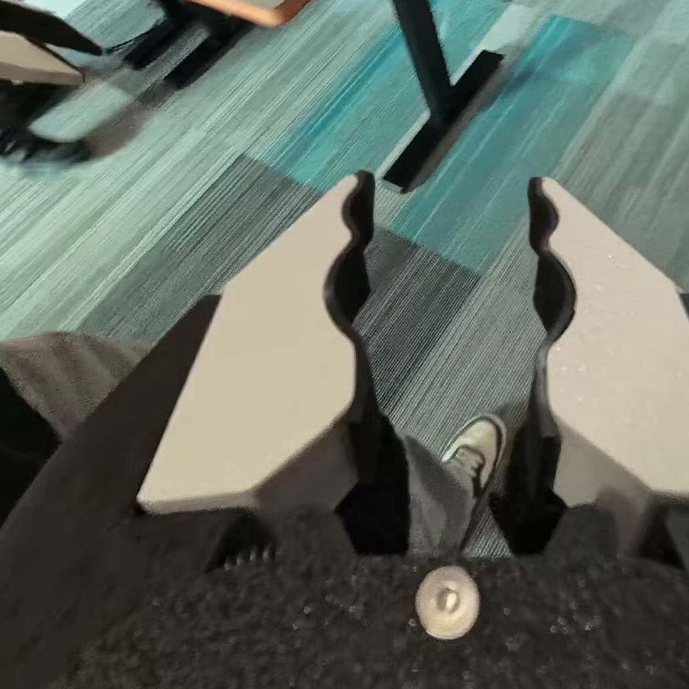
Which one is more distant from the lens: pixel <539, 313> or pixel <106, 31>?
Pixel <106, 31>.
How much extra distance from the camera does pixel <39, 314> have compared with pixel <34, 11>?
151 centimetres.
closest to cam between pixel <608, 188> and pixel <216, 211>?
Pixel <608, 188>.
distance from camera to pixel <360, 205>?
12 centimetres.
